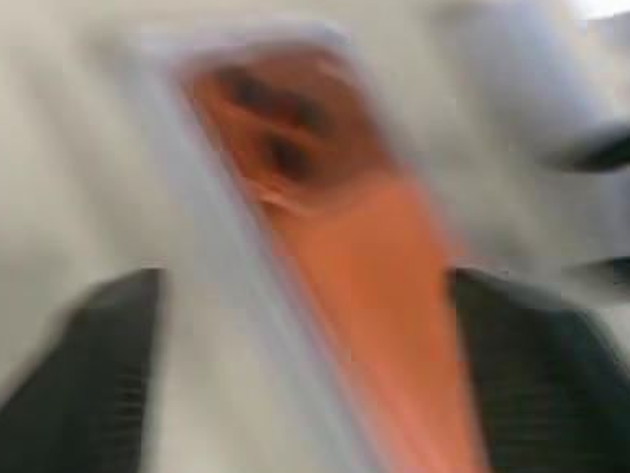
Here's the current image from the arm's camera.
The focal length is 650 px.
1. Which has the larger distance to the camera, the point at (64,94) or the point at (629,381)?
point at (64,94)
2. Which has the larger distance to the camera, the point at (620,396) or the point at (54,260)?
point at (54,260)
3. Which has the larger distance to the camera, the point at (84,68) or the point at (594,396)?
point at (84,68)
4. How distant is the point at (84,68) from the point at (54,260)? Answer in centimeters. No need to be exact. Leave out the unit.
6
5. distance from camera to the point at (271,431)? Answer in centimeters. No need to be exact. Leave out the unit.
16
